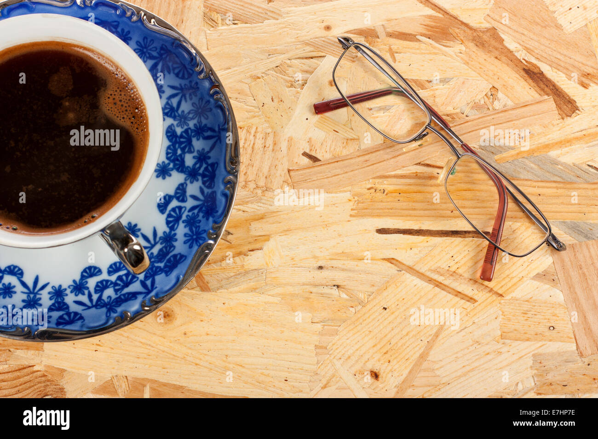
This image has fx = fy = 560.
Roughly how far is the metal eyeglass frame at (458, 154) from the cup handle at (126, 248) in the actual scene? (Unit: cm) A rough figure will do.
15
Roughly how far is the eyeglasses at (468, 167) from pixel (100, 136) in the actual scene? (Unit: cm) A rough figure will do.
16
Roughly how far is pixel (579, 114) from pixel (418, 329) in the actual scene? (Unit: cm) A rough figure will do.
12
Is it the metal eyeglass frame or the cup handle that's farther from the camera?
metal eyeglass frame
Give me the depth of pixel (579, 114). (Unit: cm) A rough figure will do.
26
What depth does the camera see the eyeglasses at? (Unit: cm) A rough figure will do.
25
